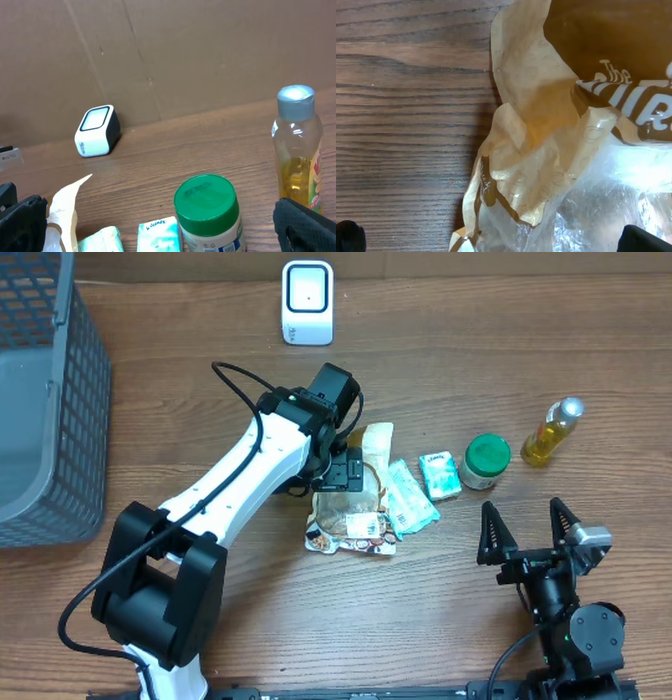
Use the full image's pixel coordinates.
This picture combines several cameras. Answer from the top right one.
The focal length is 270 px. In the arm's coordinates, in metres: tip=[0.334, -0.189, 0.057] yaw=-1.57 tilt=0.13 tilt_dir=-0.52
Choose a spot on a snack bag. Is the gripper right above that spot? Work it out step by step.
Snack bag: pixel (570, 143)
Going straight down, the gripper lands at: (484, 206)
Gap right in the picture ≈ 0.027 m
Gap up in the picture ≈ 0.036 m
Picture right, in the arm's axes = (cos(yaw), sin(yaw)) = (cos(-1.57), sin(-1.57)) = (0.001, -1.000)
Picture up, in the arm's axes = (-sin(yaw), cos(yaw)) = (1.000, 0.001)
Move = gap right · picture right + gap up · picture up = 0.027 · (0.001, -1.000) + 0.036 · (1.000, 0.001) = (0.036, -0.027) m
Goal = tip + move = (0.334, -0.189) + (0.036, -0.027) = (0.370, -0.216) m
Length of the move = √(0.036² + (-0.027)²) = 0.045 m
Lined up (within 0.02 m)? 0.045 ≥ 0.02, so no
